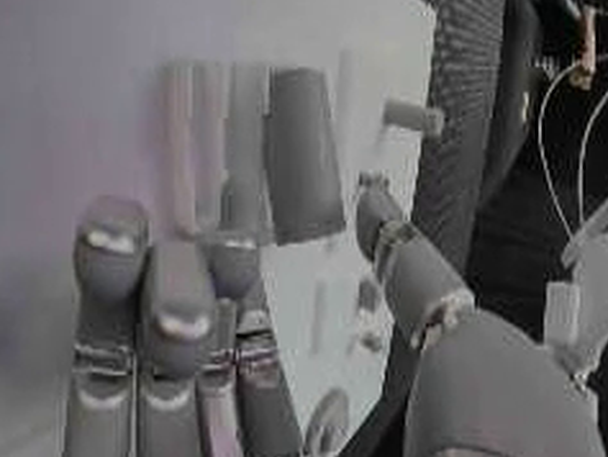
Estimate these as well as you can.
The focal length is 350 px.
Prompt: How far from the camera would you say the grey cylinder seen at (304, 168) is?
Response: That's 0.143 meters.

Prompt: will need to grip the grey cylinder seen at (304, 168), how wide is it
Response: 0.031 meters

